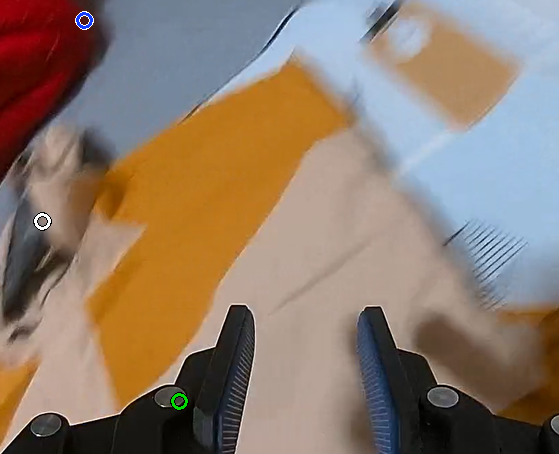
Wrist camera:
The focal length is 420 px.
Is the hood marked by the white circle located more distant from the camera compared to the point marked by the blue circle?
No
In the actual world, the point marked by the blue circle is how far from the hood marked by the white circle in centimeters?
38.0cm
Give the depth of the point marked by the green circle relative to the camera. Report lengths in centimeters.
7.8cm
